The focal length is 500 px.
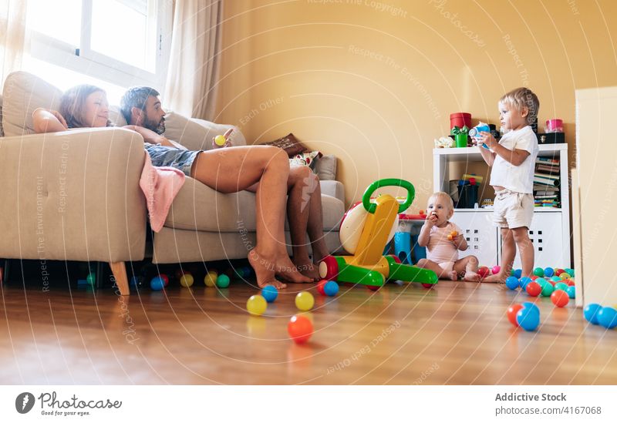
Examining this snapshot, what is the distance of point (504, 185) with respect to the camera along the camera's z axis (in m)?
2.24

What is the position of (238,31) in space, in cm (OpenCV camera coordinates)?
(-54, -141, 394)

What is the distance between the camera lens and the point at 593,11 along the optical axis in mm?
3234

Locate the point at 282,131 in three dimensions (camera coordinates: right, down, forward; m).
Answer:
(-0.20, -0.62, 3.88)

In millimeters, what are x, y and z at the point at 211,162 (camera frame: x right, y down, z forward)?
(-349, -178, 1821)

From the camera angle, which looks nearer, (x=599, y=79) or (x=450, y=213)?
(x=450, y=213)

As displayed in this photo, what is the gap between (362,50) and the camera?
372 cm

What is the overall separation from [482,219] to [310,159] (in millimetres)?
1235

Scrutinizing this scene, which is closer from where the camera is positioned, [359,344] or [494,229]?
[359,344]

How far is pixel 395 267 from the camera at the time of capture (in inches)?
81.4

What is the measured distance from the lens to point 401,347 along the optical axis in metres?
0.88

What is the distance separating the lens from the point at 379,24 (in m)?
3.69

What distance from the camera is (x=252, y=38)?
155 inches

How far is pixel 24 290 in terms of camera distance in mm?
1659

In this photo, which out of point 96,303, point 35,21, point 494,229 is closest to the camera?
point 96,303

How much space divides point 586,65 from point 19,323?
11.3 feet

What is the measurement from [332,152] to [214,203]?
2056 mm

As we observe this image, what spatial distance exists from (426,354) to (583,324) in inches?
19.9

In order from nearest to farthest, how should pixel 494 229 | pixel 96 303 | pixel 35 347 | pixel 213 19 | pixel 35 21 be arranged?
pixel 35 347
pixel 96 303
pixel 35 21
pixel 494 229
pixel 213 19

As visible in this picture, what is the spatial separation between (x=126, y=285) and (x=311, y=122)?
2.50m

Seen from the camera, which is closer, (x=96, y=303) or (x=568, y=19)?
(x=96, y=303)

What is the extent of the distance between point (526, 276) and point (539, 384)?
1.63 metres

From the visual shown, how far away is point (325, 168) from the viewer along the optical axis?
3658 millimetres
